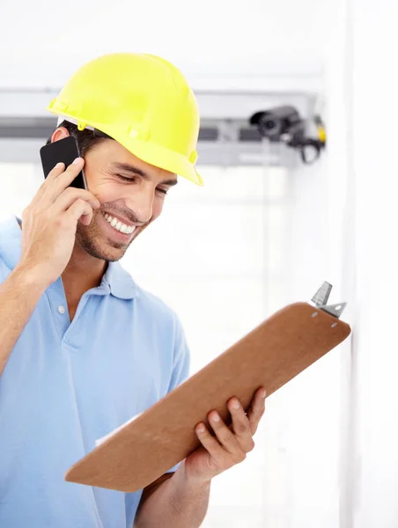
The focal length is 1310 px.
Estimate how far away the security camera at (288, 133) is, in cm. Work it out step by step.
Edges: (252, 114), (319, 156)
Actual size ≈ 15.3 cm
Apparent size = √((319 − 252)² + (156 − 114)²) = 79 px
Distance = focal length × actual size / apparent size = 1310 × 15.3 / 79 = 253.7 cm
